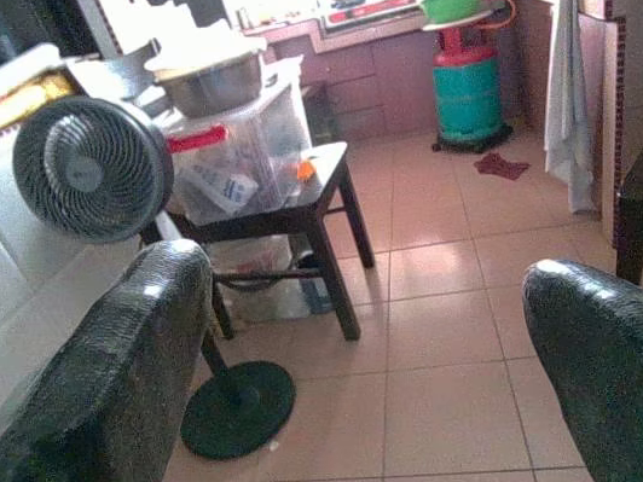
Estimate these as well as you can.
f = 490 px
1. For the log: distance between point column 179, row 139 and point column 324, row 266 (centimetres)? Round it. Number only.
43
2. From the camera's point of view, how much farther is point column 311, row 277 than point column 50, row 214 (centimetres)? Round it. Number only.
38
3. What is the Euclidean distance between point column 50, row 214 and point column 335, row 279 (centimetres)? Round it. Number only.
62
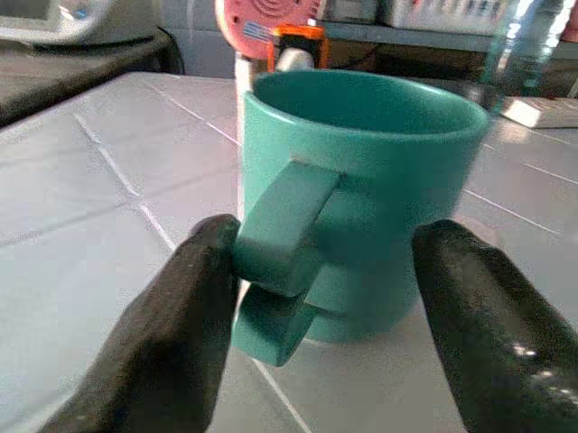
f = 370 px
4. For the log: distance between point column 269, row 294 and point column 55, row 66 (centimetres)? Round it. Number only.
57
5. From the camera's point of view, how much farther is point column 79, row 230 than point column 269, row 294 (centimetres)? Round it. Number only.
11
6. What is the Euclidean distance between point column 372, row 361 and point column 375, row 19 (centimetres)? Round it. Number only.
55
